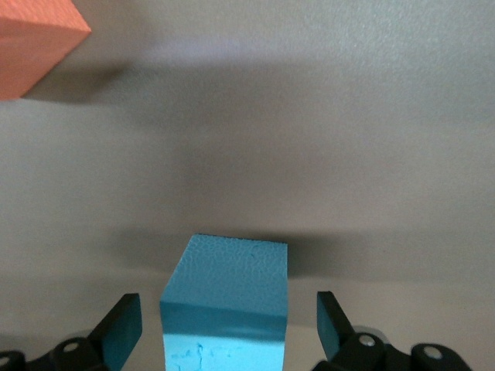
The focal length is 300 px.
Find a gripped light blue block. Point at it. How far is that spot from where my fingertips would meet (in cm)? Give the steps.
Where the fingertips would meet: pixel (229, 295), depth ≈ 16.4 cm
Gripped light blue block: pixel (224, 299), depth ≈ 14.0 cm
Forward = object depth − fingertip depth = 14.0 − 16.4 = -2.4 cm
Right of the fingertips ≈ -0.1 cm
Down from the fingertips ≈ -0.7 cm
Total distance = √(forward² + right² + down²) = √((-2.4)² + (-0.1)² + (-0.7)²) = 2.5 cm
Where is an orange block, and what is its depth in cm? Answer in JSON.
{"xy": [40, 30], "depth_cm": 12.4}
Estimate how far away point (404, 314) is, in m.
0.191
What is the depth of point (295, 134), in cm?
15.6
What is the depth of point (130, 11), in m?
0.143
